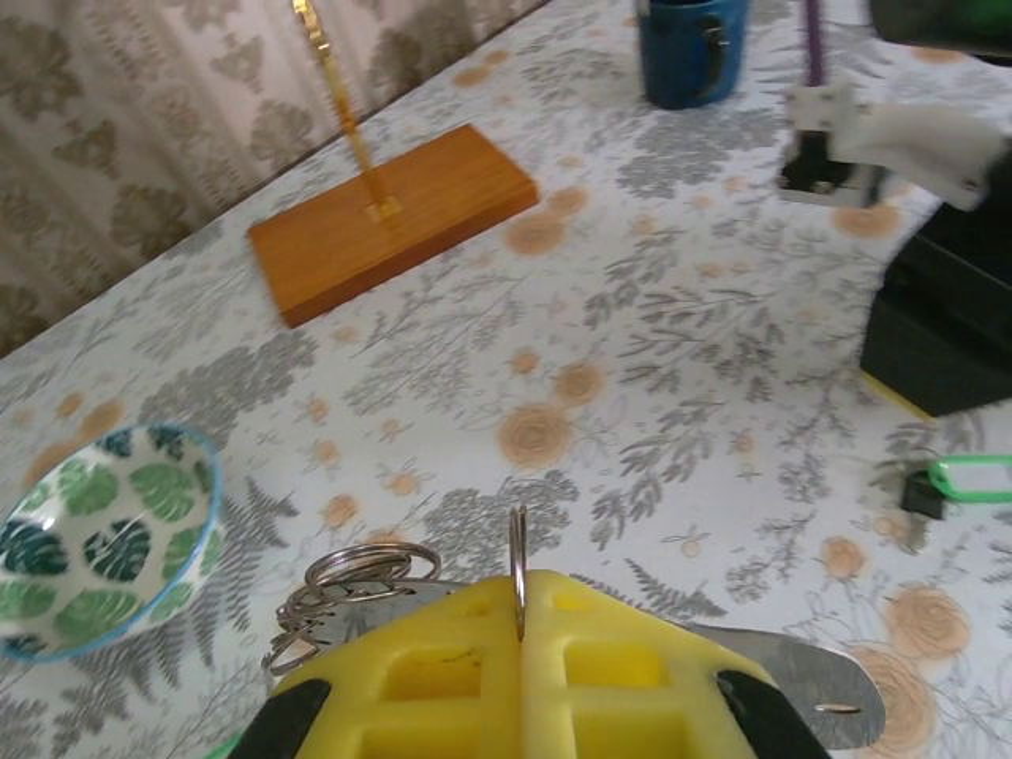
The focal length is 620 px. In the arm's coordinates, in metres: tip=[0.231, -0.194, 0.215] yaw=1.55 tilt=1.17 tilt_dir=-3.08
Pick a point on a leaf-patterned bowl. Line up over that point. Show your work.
Leaf-patterned bowl: at (111, 546)
Going straight down, the gripper lands: below the image
Offset right in the image ≈ -0.270 m
Offset up in the image ≈ 0.117 m
Image right, in the arm's axes = (cos(yaw), sin(yaw)) = (cos(1.55), sin(1.55)) = (0.021, 1.000)
Image up, in the arm's axes = (-sin(yaw), cos(yaw)) = (-1.000, 0.021)
Move = offset right * image right + offset up * image up = -0.270 * (0.021, 1.000) + 0.117 * (-1.000, 0.021) = (-0.123, -0.268) m
Goal = tip + move = (0.231, -0.194) + (-0.123, -0.268) = (0.108, -0.462) m
Distance to move = sqrt((-0.123)^2 + (-0.268)^2) = 0.295 m
Already lined up (within 0.02 m)? 0.295 >= 0.02, so no
